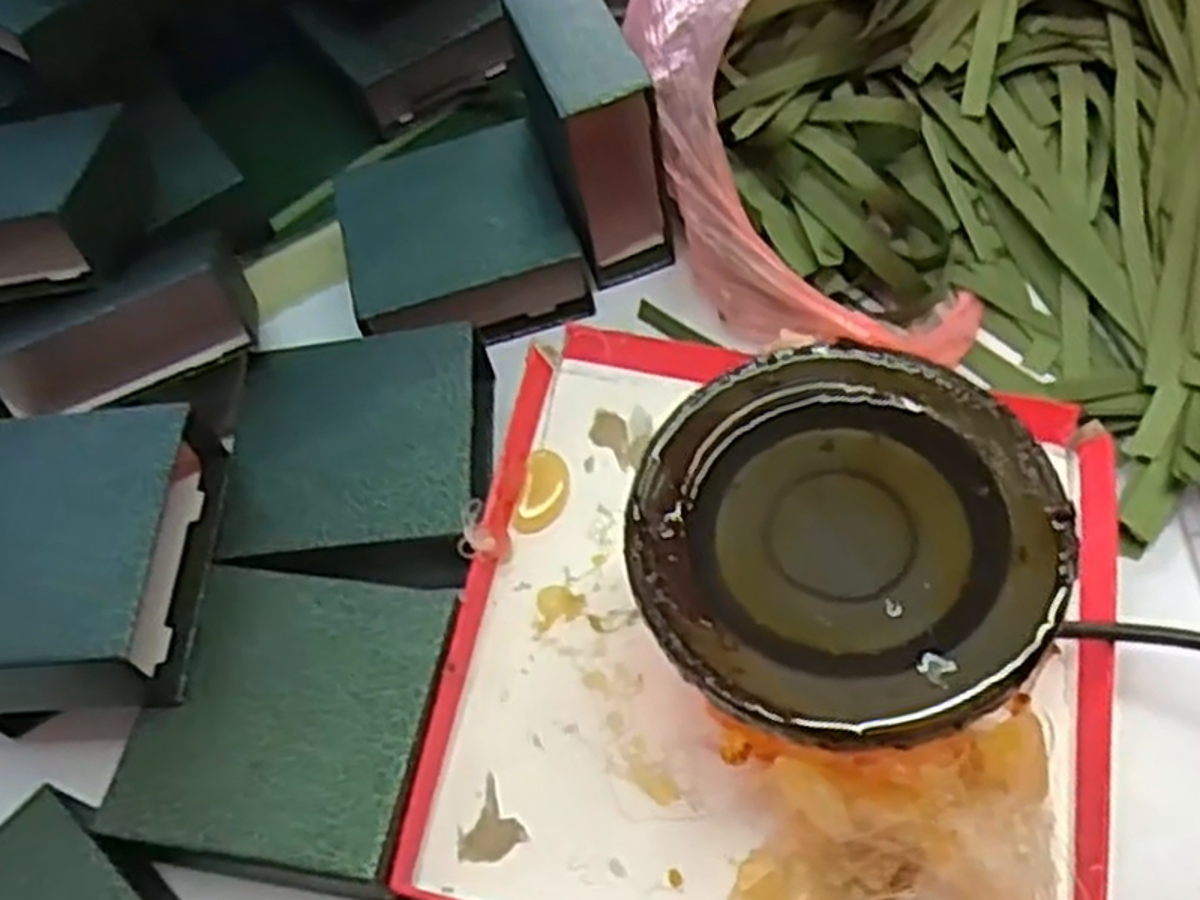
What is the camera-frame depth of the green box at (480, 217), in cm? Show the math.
Opposite edges: (349, 286), (569, 220)
Real size across the line of sight ≈ 9.6 cm
Size in the image = √((569 − 349)² + (286 − 220)²) = 230 px
Focal length ≈ 1060 px
Distance from the camera = focal length × real size ÷ size in the image = 1060 × 9.6 ÷ 230 = 44.2 cm
